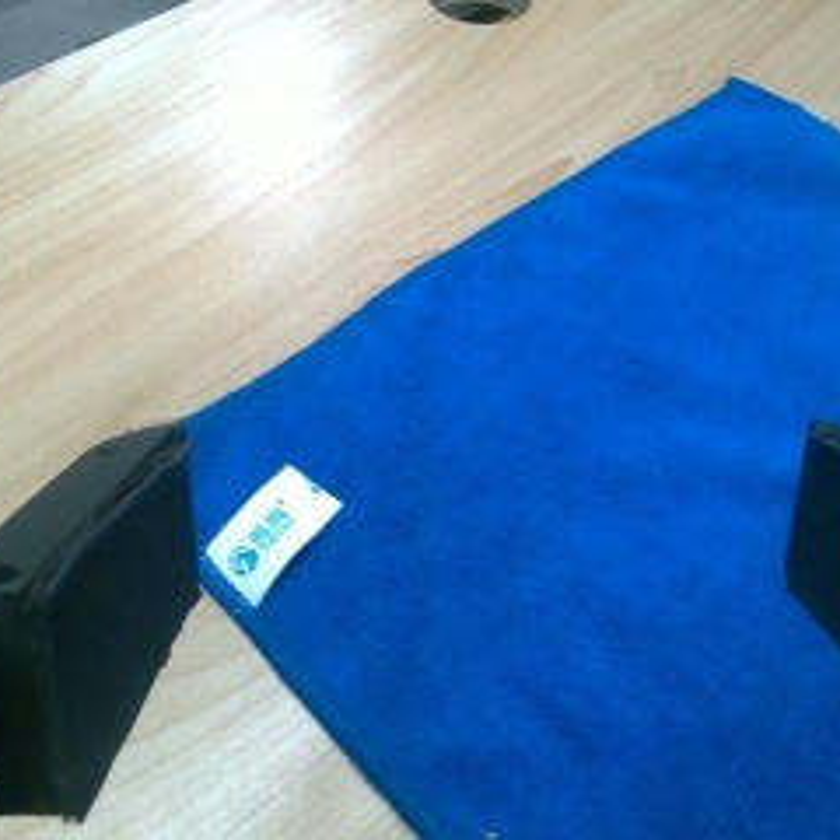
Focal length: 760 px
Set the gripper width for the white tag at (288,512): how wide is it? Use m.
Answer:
0.019 metres
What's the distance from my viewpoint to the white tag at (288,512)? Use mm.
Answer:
208 millimetres
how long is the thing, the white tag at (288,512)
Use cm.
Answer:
3.5 centimetres
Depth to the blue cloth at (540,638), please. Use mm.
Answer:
191 millimetres
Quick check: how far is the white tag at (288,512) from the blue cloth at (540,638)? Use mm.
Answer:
74 millimetres
